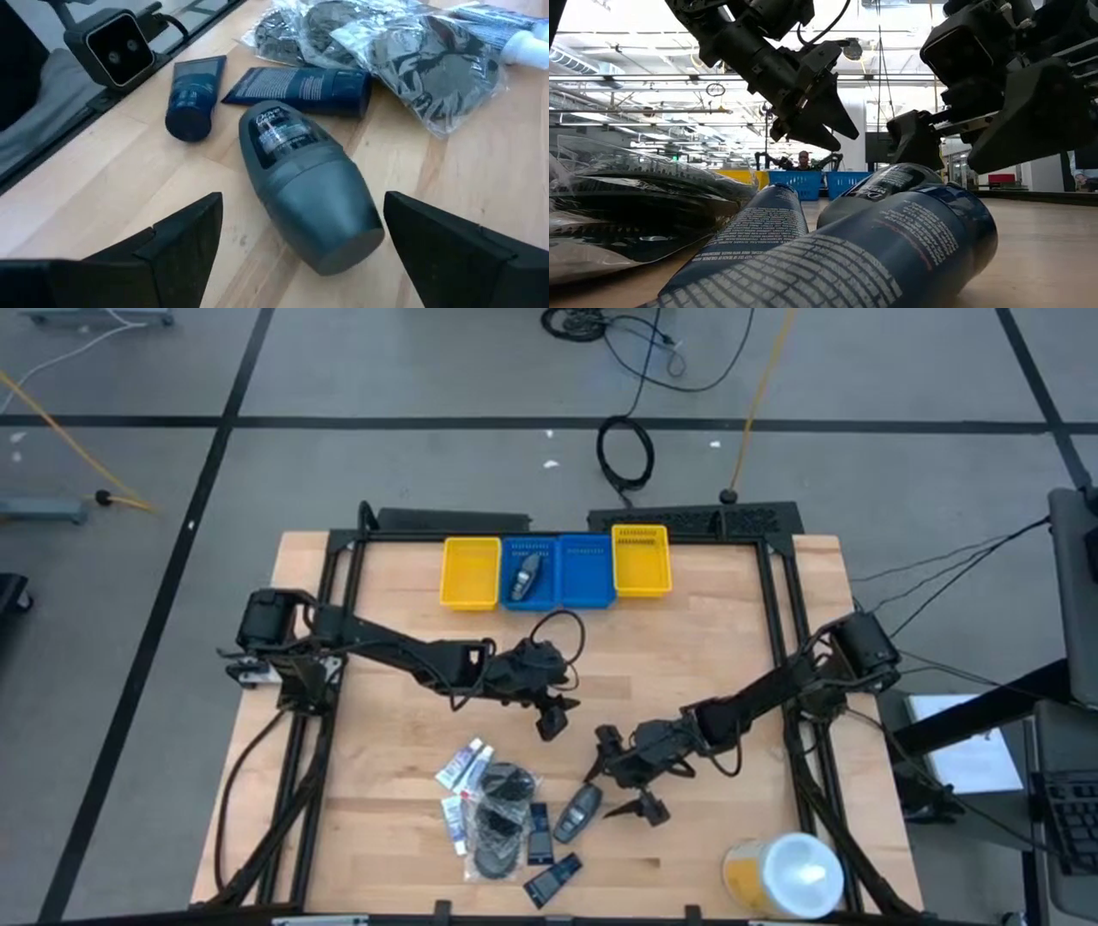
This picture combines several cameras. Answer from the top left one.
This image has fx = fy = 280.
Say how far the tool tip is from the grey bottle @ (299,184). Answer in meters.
0.007
